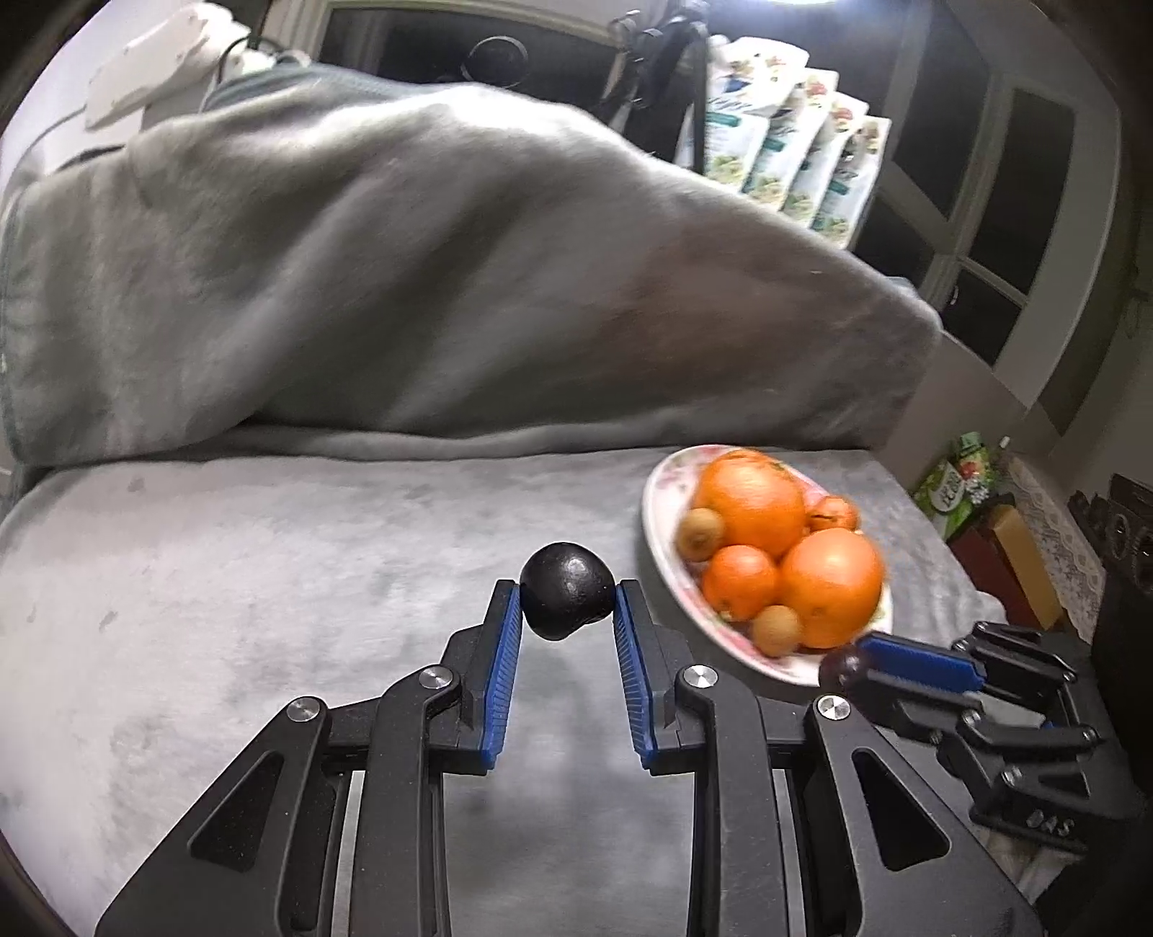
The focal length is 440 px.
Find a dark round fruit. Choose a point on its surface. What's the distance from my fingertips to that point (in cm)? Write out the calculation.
Where the fingertips would meet: at (567, 594), depth: about 13.1 cm
Dark round fruit: at (566, 584), depth: about 11.6 cm
Ahead = object depth - fingertip depth = 11.6 - 13.1 = -1.5 cm
Right of the fingertips: about 0.0 cm
Down from the fingertips: about -0.7 cm
Total distance = sqrt(ahead^2 + right^2 + down^2) = sqrt((-1.5)^2 + 0.0^2 + (-0.7)^2) = 1.7 cm
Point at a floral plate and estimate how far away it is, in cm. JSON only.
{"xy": [670, 486], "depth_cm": 26.1}
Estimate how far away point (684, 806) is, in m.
0.14
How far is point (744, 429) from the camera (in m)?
0.36
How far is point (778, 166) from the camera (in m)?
0.36
